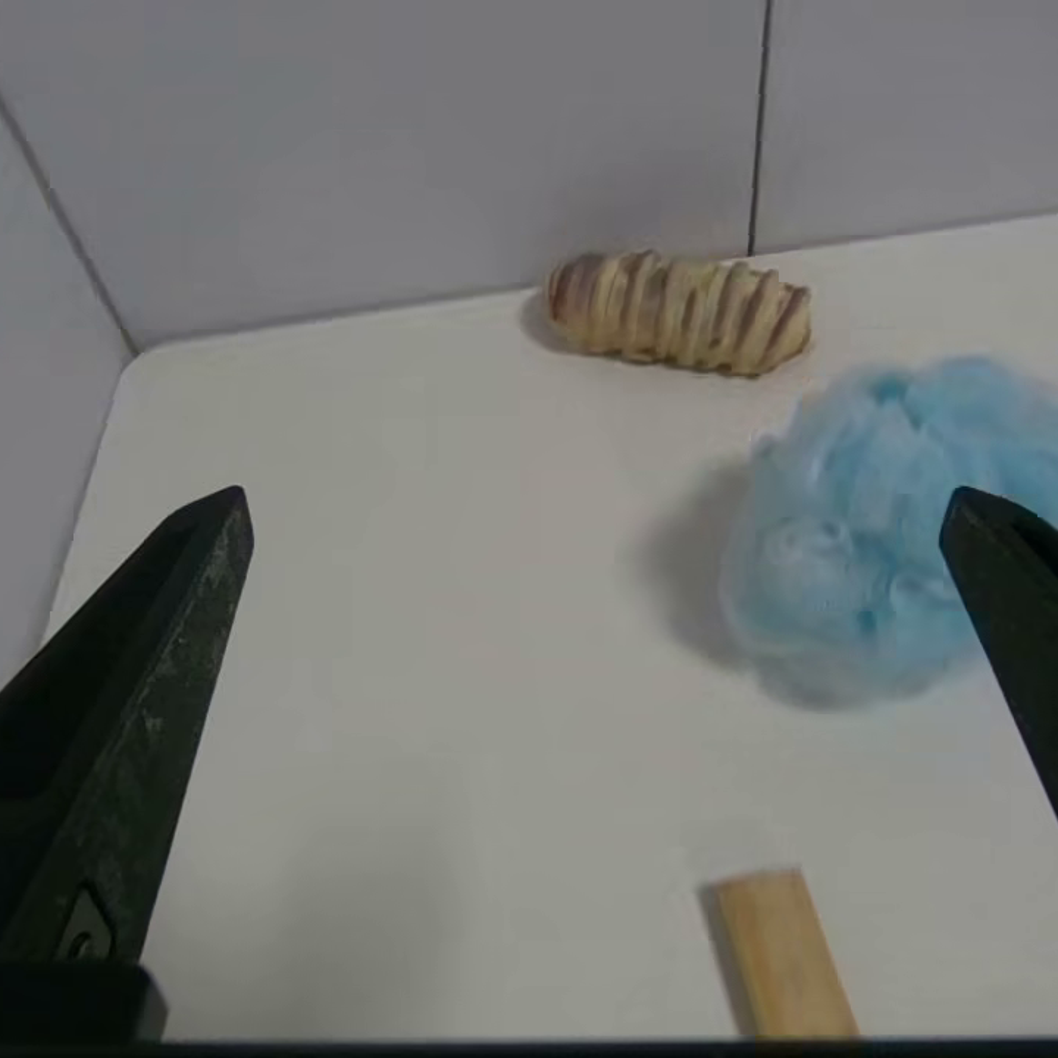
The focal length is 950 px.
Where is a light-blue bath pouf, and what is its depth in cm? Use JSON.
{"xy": [902, 531], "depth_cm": 31.7}
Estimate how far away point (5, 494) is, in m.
0.443
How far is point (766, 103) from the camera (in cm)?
49.6
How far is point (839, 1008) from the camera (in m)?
0.296
